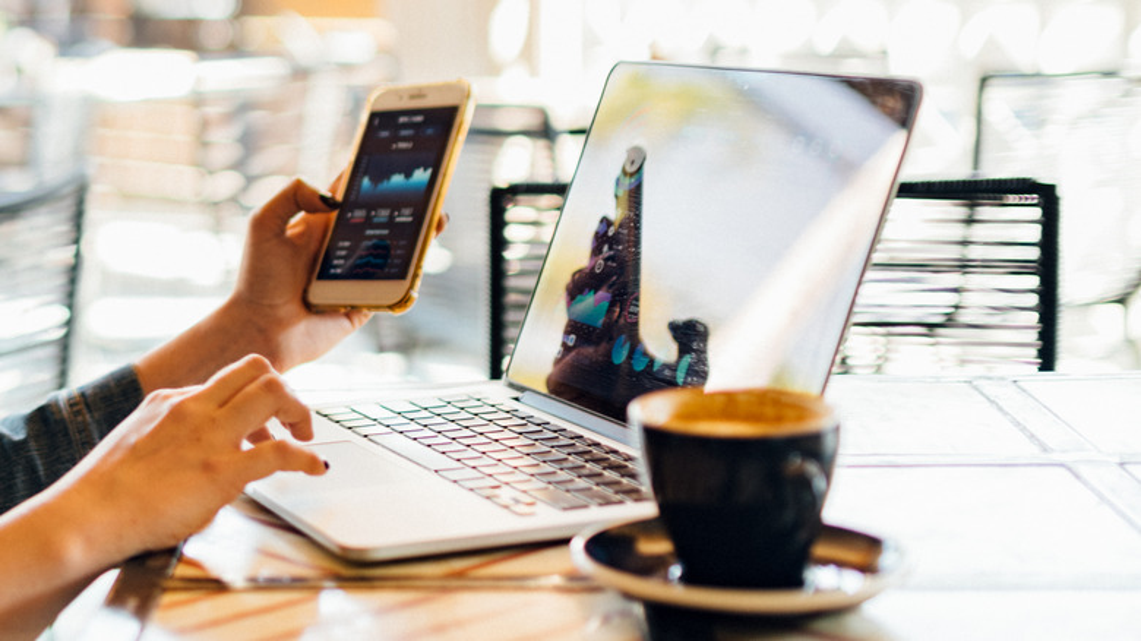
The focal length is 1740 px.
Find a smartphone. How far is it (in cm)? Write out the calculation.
Position in the image: (391, 198)
Opposite edges: (341, 309), (438, 84)
Size in the image = sqrt((438 - 341)^2 + (309 - 84)^2) = 245 px
True size ≈ 16.1 cm
Distance = focal length * true size / size in the image = 1740 * 16.1 / 245 = 114.3 cm
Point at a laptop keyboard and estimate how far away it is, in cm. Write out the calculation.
Position in the image: (498, 451)
Opposite edges: (316, 410), (647, 492)
Size in the image = sqrt((647 - 316)^2 + (492 - 410)^2) = 341 px
True size ≈ 17.2 cm
Distance = focal length * true size / size in the image = 1740 * 17.2 / 341 = 87.8 cm
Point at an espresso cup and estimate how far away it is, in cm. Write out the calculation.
Position in the image: (737, 480)
Opposite edges: (695, 388), (789, 587)
Size in the image = sqrt((789 - 695)^2 + (587 - 388)^2) = 220 px
True size ≈ 8.4 cm
Distance = focal length * true size / size in the image = 1740 * 8.4 / 220 = 66.4 cm
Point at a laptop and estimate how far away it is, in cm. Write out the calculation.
Position in the image: (628, 309)
Opposite edges: (341, 555), (909, 81)
Size in the image = sqrt((909 - 341)^2 + (555 - 81)^2) = 740 px
True size ≈ 37.9 cm
Distance = focal length * true size / size in the image = 1740 * 37.9 / 740 = 89.1 cm
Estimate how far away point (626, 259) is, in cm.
95.6
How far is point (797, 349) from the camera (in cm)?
83.0
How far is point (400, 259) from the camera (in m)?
1.125
